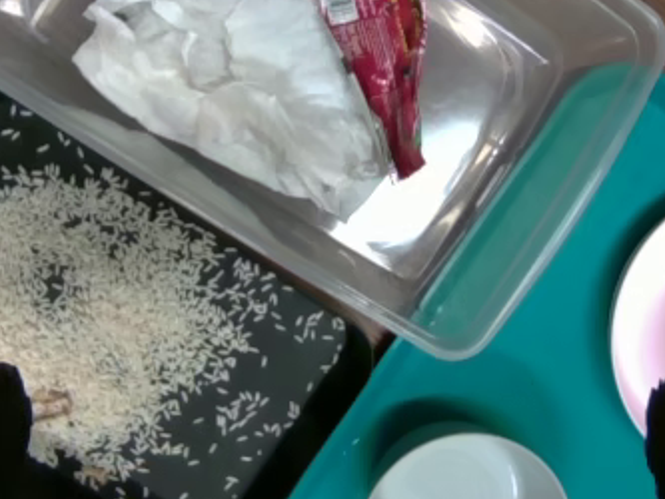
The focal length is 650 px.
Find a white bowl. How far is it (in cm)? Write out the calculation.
Position in the image: (470, 482)
Opposite edges: (378, 481), (558, 481)
Size in the image = 558 − 378 = 180 px
True size ≈ 10.6 cm
Distance from the camera = focal length × true size ÷ size in the image = 650 × 10.6 ÷ 180 = 38.3 cm
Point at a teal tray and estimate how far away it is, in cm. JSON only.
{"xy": [532, 390], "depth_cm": 40.2}
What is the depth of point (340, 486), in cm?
39.3
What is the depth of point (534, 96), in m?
0.390
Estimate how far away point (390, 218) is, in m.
0.387
